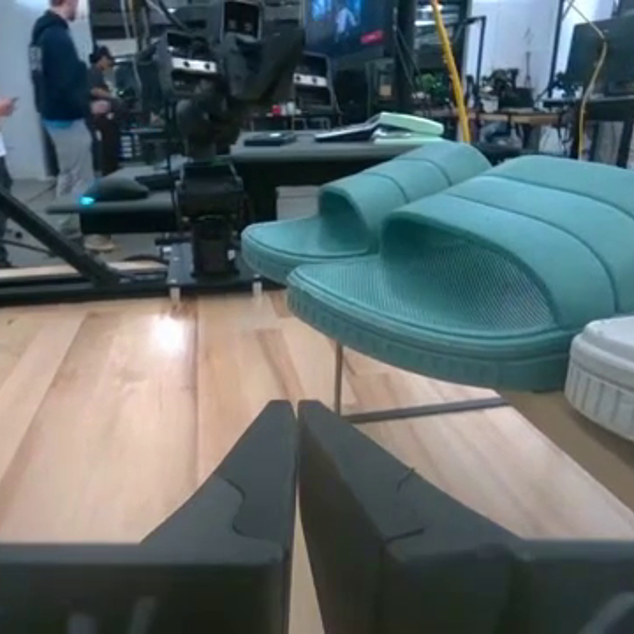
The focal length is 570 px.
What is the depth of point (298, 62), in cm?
51.1
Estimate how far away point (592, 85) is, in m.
4.011
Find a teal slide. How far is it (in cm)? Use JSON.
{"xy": [328, 236], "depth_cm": 32.1}
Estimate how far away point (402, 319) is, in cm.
20.2
